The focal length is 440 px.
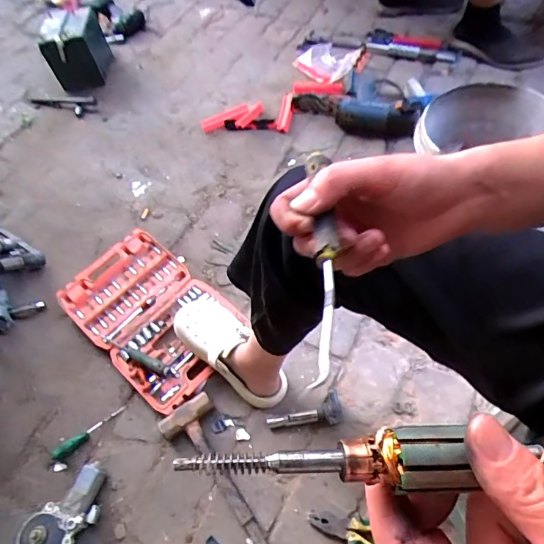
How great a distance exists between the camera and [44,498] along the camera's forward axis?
30.37 inches

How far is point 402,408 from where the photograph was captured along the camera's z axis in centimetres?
82.1

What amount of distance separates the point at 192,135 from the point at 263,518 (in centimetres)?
100.1

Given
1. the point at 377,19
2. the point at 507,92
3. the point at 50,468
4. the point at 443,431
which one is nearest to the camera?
the point at 443,431

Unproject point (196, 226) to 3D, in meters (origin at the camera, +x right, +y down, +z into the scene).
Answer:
(-0.189, -0.114, 1.095)

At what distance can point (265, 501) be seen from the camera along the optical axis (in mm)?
741

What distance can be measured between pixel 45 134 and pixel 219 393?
1.05 meters

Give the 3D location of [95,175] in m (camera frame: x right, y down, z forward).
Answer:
(-0.502, -0.275, 1.253)

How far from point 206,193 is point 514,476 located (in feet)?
3.54

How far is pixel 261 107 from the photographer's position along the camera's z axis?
4.422 feet

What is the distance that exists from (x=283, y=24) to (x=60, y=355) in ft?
4.33

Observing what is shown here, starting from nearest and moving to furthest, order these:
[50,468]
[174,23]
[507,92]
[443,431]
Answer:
[443,431]
[50,468]
[507,92]
[174,23]

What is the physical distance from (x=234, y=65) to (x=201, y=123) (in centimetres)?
30.6

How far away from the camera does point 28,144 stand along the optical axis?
4.546ft

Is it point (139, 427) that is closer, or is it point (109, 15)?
point (139, 427)

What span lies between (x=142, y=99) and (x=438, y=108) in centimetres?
95.5

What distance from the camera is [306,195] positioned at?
255 mm

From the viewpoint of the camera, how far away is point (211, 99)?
140.2cm

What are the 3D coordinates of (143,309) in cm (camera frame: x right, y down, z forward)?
(-27.7, 8.0, 94.8)

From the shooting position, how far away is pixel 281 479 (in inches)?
29.83

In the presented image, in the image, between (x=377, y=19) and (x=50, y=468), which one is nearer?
(x=50, y=468)

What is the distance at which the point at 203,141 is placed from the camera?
4.131 feet

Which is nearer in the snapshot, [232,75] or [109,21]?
[232,75]
